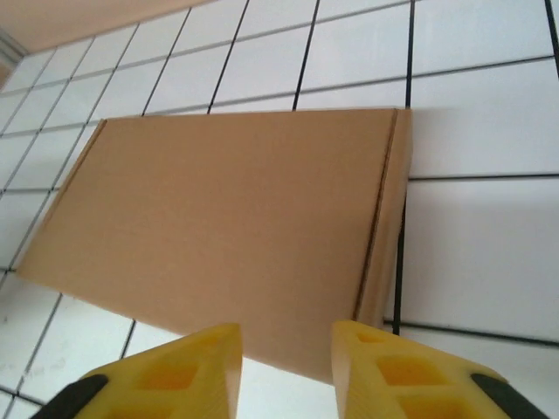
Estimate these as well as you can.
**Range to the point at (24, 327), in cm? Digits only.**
32.0

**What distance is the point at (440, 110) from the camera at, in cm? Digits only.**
26.0

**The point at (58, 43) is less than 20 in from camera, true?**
No

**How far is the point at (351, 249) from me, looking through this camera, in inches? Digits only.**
7.5

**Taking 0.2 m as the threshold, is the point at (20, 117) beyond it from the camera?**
Yes

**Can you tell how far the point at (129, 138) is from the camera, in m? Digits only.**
0.305

